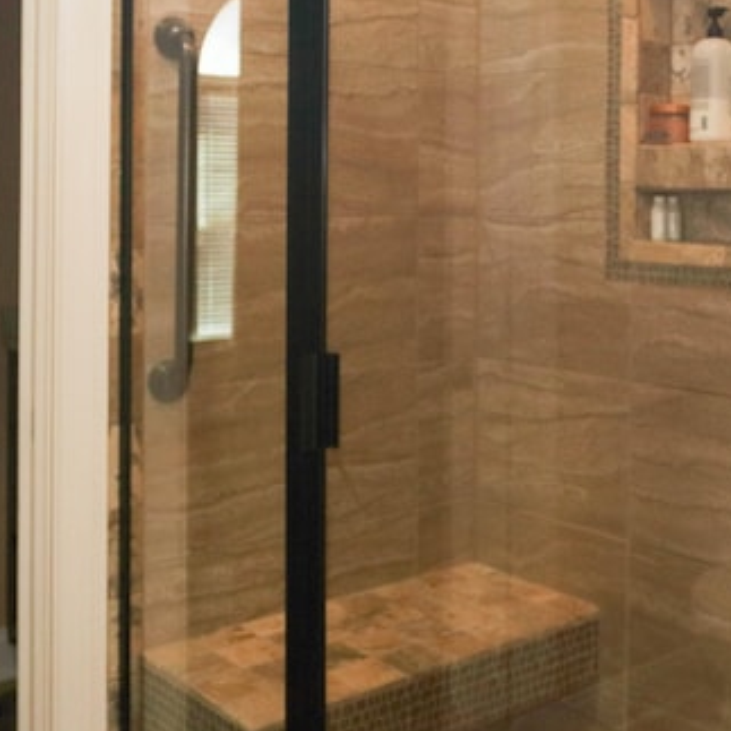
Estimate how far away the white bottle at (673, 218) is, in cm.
190.3
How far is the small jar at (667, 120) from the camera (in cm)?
193.0
